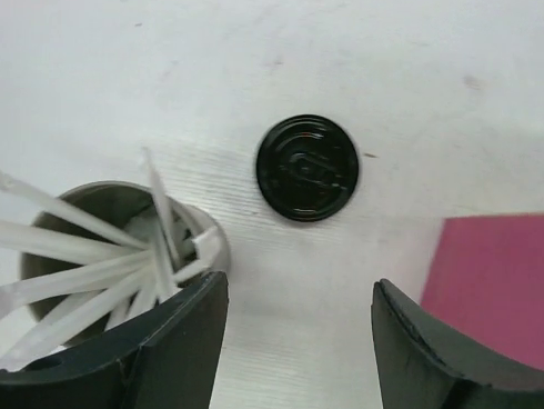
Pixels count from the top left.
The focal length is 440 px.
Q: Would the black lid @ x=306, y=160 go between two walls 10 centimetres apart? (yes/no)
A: yes
